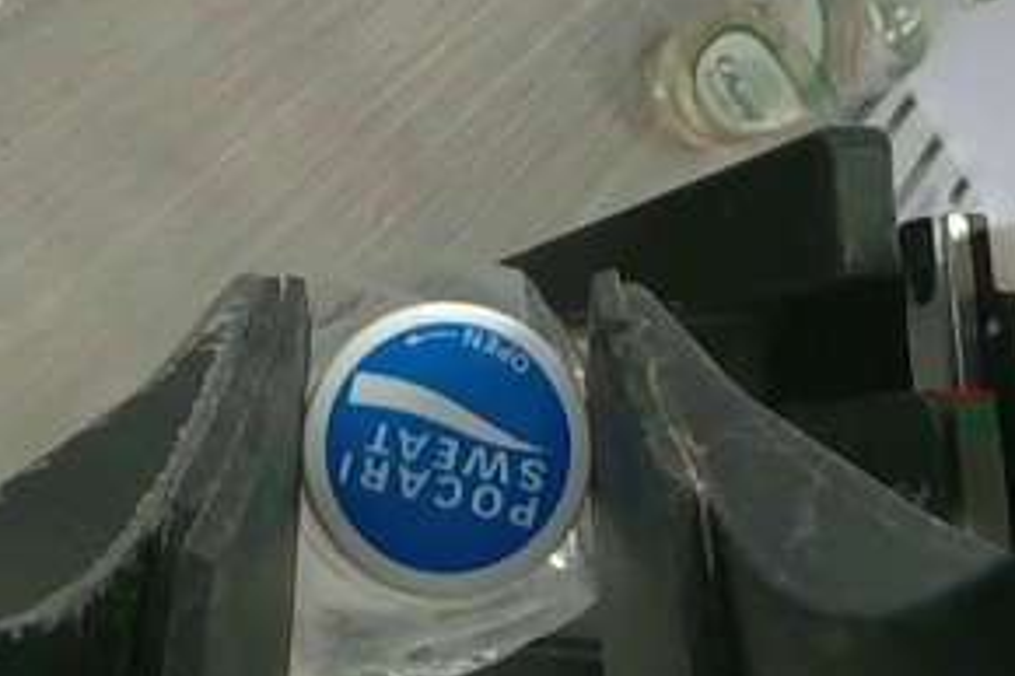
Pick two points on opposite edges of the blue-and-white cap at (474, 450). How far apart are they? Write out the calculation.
Physical size ≈ 1.9 cm
Edge pixels: (306, 450), (586, 450)
Size in pixels = 586 − 306 = 280 px
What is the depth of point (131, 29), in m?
0.489
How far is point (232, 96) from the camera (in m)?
0.507
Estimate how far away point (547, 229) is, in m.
0.586
